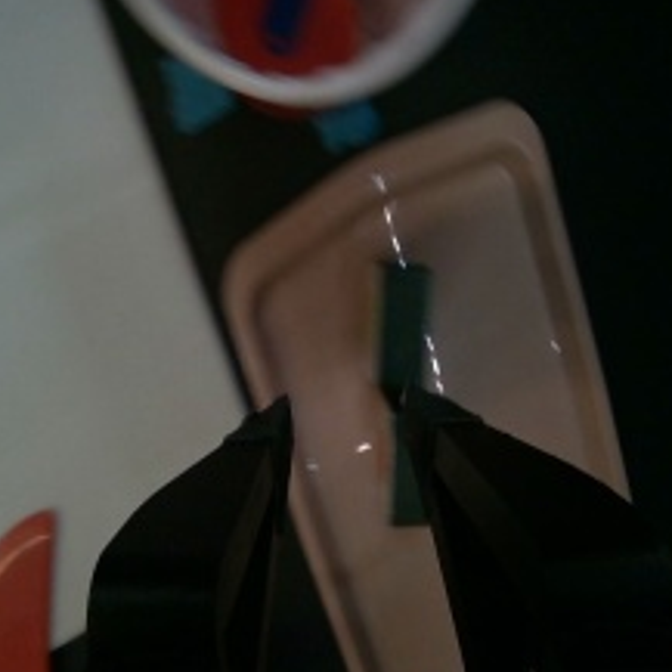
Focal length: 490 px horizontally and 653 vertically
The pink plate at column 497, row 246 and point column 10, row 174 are 21.2 cm apart.
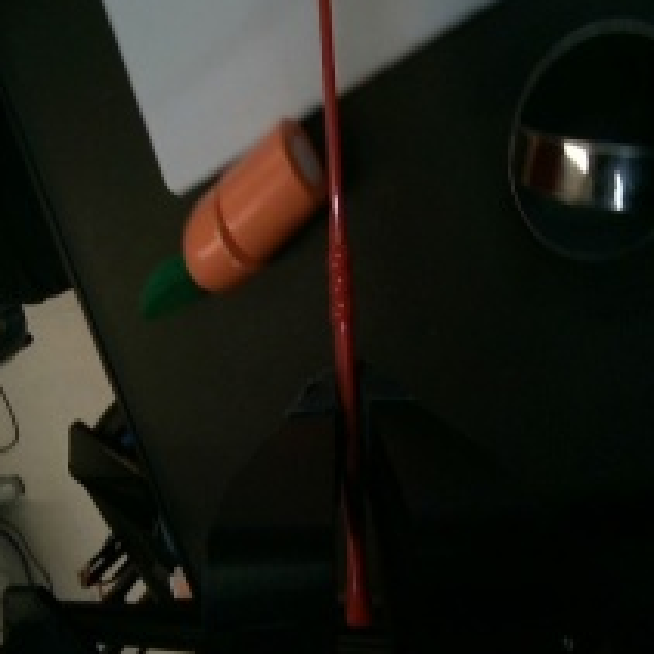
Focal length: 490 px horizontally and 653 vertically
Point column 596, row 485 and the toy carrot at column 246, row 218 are 18.1 cm apart.
